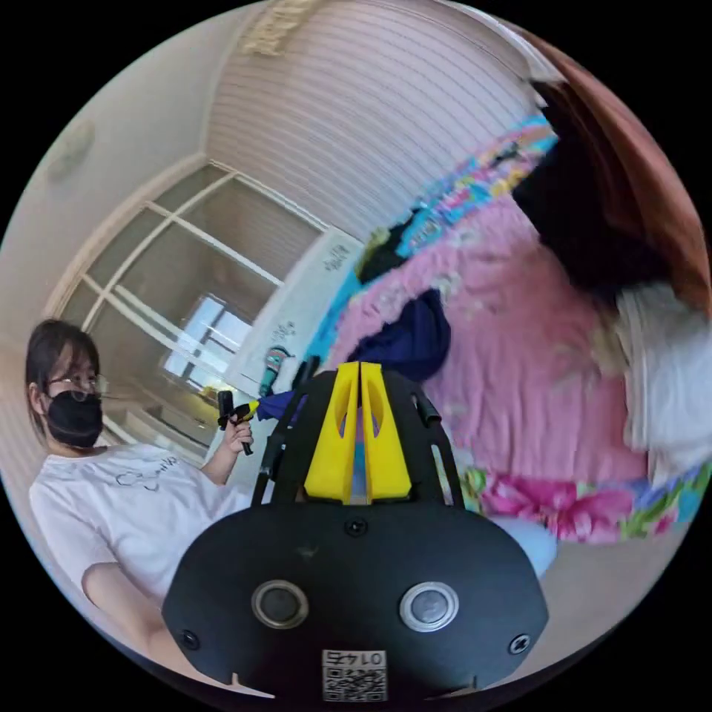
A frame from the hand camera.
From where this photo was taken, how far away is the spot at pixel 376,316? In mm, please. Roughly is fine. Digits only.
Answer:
899
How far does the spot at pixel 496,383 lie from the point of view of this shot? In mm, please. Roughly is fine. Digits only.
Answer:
313
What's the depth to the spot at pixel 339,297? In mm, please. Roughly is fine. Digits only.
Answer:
1716
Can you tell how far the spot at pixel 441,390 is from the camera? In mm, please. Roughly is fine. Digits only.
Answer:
418
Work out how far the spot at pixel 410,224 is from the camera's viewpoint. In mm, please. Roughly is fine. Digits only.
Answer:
1187
